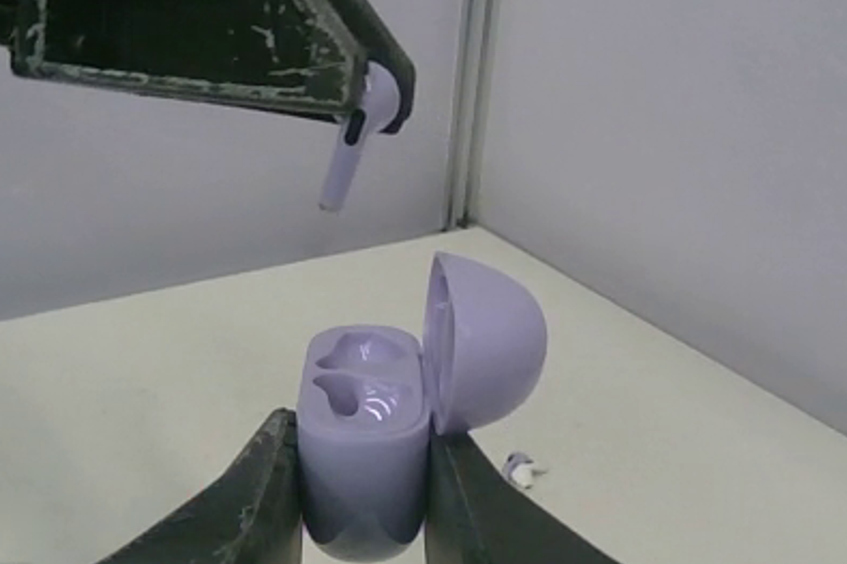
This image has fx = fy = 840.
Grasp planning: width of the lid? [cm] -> 1.9
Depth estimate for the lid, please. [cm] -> 12.2
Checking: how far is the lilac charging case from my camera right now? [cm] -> 12.9
